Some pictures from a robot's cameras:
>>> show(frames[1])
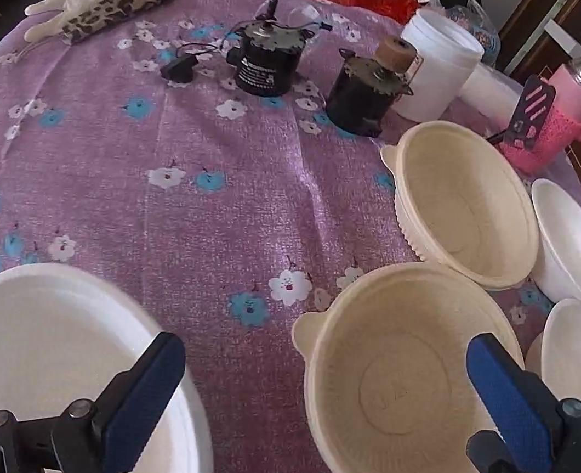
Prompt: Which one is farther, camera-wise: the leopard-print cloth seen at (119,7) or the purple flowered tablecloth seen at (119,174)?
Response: leopard-print cloth

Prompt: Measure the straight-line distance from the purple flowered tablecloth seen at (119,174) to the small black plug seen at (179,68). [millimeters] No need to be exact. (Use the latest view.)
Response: 123

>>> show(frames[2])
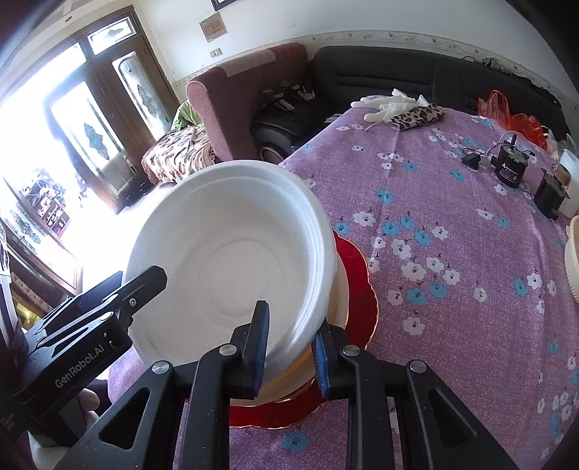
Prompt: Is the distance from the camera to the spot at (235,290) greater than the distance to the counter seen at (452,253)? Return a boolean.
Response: false

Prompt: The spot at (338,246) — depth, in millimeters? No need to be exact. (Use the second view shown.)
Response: 192

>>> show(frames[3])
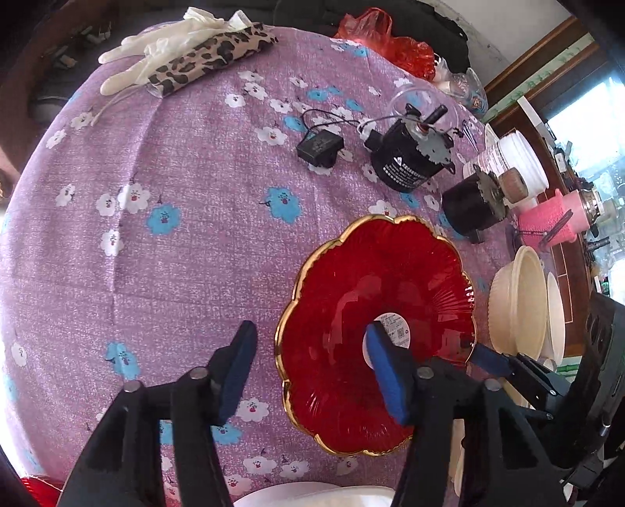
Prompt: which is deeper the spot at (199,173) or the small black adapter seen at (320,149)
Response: small black adapter seen at (320,149)

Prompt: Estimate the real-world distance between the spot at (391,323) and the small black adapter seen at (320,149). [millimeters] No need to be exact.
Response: 142

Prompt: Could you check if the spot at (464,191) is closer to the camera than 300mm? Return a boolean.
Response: true

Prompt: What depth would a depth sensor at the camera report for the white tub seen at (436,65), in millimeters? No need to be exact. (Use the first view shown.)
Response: 272

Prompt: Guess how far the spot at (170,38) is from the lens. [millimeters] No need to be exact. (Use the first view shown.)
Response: 316

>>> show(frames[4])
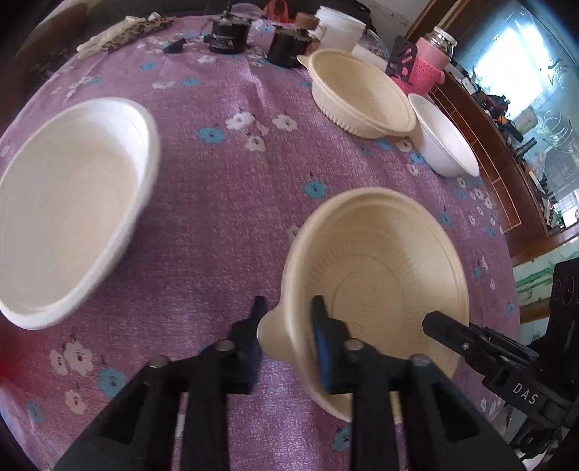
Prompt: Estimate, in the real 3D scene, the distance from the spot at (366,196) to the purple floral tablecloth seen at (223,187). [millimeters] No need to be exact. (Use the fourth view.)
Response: 99

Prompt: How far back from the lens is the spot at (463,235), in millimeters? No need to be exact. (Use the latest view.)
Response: 230

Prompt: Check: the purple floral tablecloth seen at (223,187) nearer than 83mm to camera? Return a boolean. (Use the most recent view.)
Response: false

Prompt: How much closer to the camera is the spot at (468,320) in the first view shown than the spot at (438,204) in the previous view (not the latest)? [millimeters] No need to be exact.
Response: 30

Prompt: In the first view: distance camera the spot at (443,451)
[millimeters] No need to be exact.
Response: 169

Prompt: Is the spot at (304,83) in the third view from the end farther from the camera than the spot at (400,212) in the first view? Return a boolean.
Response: true

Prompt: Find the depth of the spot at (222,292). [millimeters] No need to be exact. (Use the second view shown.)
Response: 161

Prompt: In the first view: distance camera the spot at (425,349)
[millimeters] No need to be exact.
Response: 212

